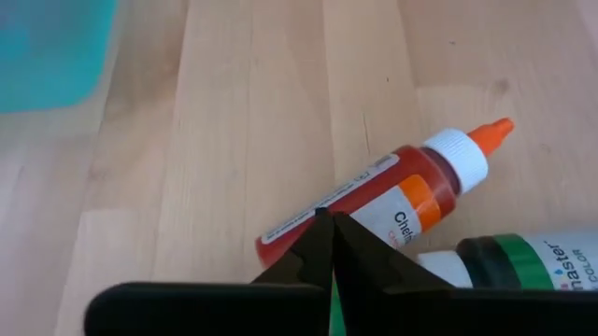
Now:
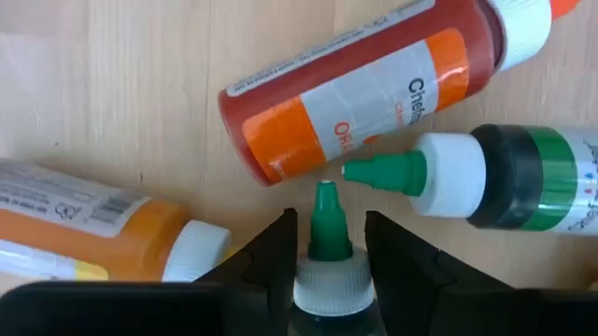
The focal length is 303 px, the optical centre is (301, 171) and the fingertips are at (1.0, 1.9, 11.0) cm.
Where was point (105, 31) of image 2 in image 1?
[173, 200]
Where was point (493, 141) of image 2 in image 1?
[473, 252]
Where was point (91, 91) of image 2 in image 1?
[157, 243]
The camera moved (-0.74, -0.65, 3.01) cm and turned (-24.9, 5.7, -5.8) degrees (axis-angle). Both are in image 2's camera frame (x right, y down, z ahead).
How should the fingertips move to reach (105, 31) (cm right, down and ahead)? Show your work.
Match in image 1: (173, 200)
Lens distortion: small, but there's too little parallax to triangulate reliably
Depth by eye ≈ 11.2 cm
Right of the camera ≈ -7.4 cm
Down from the camera ≈ -5.2 cm
Offset = (right, down, depth) - fingertips = (-7.4, -5.2, 11.2) - (1.0, 1.9, 11.0) = (-8.4, -7.1, 0.2) cm
If I closed now, would that point be between the fingertips? no
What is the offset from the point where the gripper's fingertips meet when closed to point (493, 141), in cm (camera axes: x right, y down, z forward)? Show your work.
Match in image 1: (473, 252)
Lens distortion: small
With the camera's turn undone = (473, 252) rotated by (24.9, -5.7, 5.8) degrees = (429, 132)
Disparity in x = 429 - 493 = -64 px
Pixels from centre = 429 - 301 = 128 px
Depth = (focal length · move right - pixels from centre · move ahead) / disparity = (303 · (-0.74) - 128 · 3.01) / (-64) = (-224.22 - 385.28) / (-64) = -609.5 / (-64) = 9.5 cm
Right of the camera = (x - centre x) · depth / focal length = (493 - 301) · 9.5 / 303 = 6.0 cm
Down from the camera = (y - centre y) · depth / focal length = (141 - 171) · 9.5 / 303 = -0.9 cm
Offset = (right, down, depth) - fingertips = (6.0, -0.9, 9.5) - (1.0, 1.9, 11.0) = (5.0, -2.8, -1.5) cm
If I closed now, would that point be between the fingertips? no
